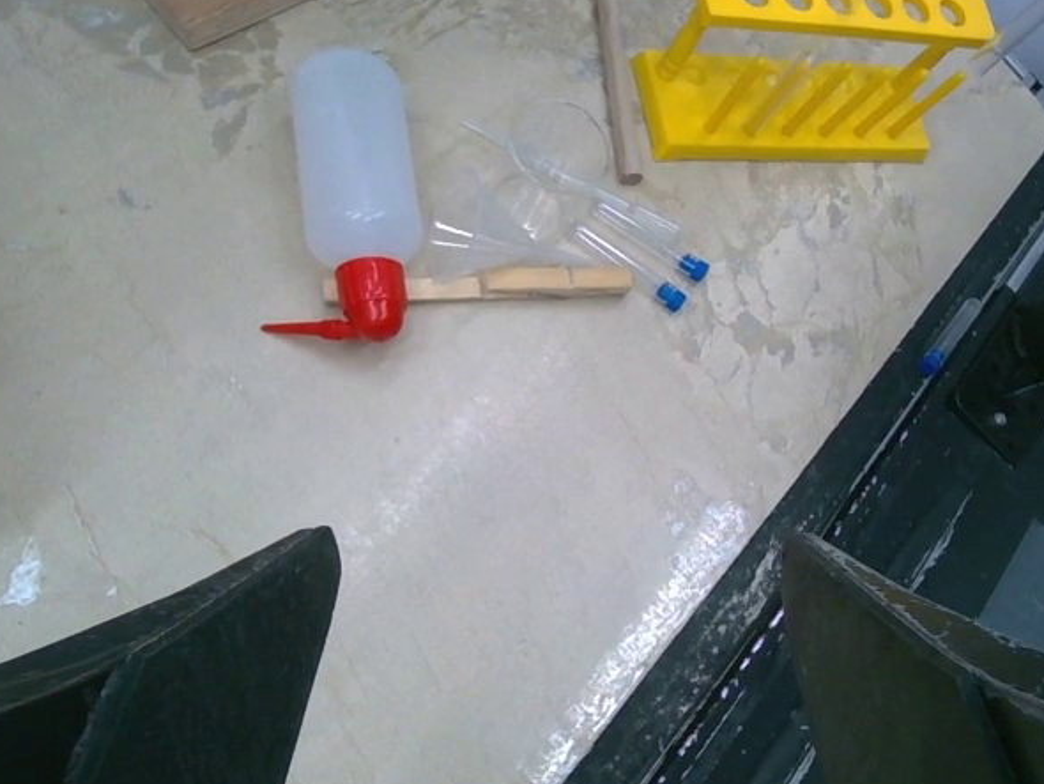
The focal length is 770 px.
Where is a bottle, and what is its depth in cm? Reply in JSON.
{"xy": [361, 215], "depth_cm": 37.4}
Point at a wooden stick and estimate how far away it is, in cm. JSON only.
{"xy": [623, 94], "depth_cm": 50.0}
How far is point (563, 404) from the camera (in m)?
0.441
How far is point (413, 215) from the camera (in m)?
0.394
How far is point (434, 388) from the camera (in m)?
0.417
